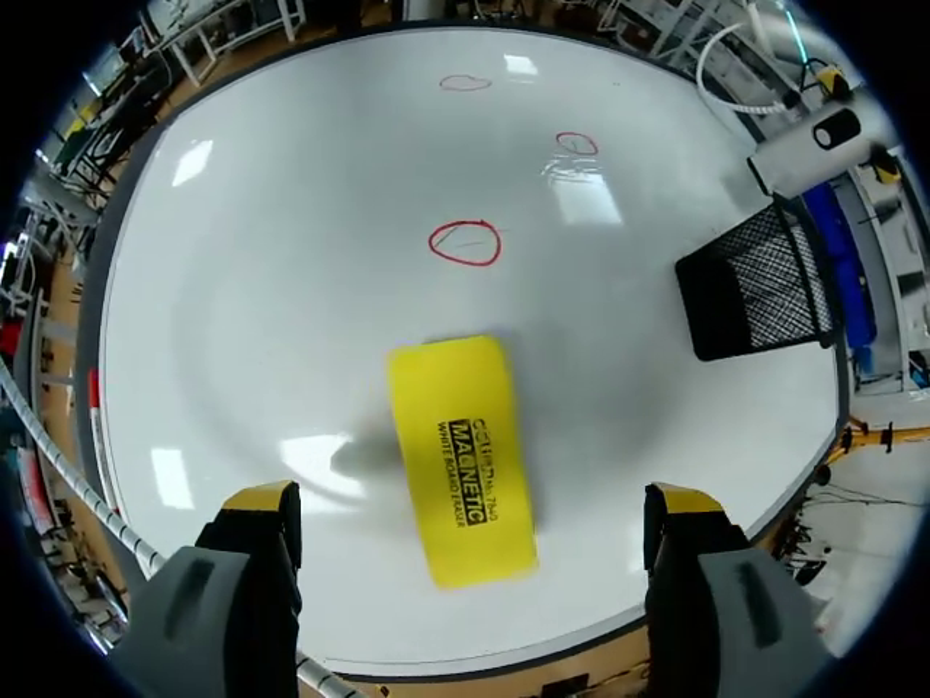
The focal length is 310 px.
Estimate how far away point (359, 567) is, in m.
0.128
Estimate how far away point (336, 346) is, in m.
0.143
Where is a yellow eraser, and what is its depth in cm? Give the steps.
Location: (454, 403)
Opposite edges: (407, 471), (519, 452)
Apparent size = sqrt((519 - 407)^2 + (471 - 452)^2) = 114 px
True size ≈ 4.6 cm
Depth = focal length * true size / apparent size = 310 * 4.6 / 114 = 12.5 cm
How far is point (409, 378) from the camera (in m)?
0.119
